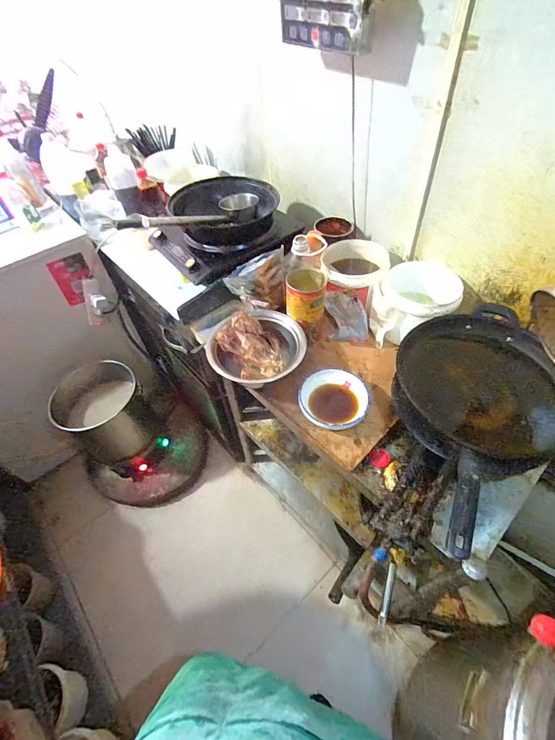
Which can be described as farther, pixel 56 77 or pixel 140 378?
pixel 56 77

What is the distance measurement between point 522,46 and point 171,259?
880mm

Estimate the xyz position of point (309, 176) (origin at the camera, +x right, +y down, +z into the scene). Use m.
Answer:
(0.102, -0.625, 1.099)

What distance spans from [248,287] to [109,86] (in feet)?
5.247

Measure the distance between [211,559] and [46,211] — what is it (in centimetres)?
152.1

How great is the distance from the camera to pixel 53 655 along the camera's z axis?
103.2cm

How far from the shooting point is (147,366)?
4.884 feet

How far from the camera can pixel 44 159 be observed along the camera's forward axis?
120.0 centimetres

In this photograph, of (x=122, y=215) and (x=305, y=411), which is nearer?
(x=305, y=411)

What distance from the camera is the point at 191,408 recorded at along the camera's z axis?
5.193 ft

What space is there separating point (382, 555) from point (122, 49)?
232.4cm

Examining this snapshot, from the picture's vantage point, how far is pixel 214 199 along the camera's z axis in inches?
41.88

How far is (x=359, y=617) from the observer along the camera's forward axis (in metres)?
1.240

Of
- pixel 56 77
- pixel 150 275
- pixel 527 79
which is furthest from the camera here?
pixel 56 77

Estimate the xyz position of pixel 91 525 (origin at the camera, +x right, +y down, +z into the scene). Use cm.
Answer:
(-78.1, 65.3, 143.7)

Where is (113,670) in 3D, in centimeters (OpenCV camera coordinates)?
(-56.0, 102.9, 116.9)

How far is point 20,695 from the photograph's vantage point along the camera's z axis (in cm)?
88.2

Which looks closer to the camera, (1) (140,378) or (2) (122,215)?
(2) (122,215)

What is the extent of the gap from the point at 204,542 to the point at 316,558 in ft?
1.575

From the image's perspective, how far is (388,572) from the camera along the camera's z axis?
837mm

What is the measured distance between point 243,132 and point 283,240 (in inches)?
21.44

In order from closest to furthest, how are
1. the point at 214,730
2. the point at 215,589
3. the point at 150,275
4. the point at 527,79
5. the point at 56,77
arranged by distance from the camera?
the point at 214,730 → the point at 527,79 → the point at 150,275 → the point at 215,589 → the point at 56,77

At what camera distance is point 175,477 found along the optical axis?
1567 mm
